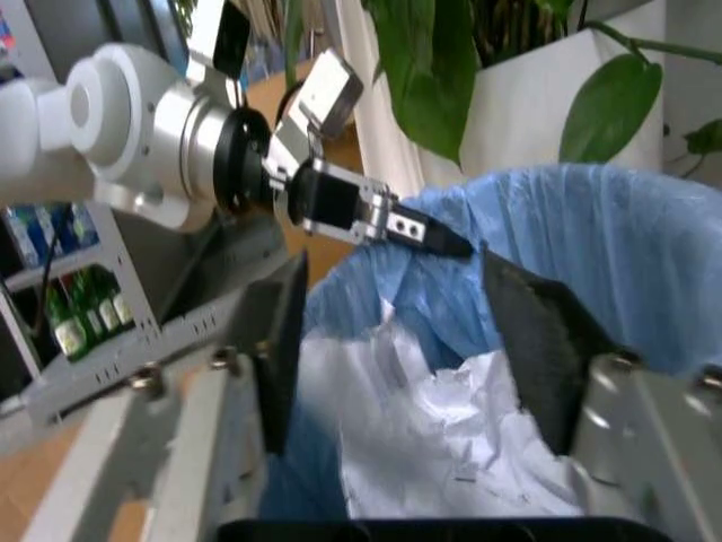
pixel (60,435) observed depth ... 46 inches
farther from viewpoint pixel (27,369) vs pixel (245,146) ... pixel (27,369)
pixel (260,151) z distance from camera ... 12 inches
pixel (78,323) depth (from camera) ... 47 inches
